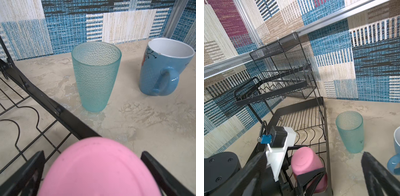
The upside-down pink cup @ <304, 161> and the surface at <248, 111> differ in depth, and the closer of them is the upside-down pink cup @ <304, 161>.
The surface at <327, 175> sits 29 centimetres from the camera.
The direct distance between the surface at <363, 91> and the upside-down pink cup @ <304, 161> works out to 46 centimetres.
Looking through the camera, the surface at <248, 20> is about 78 centimetres away.
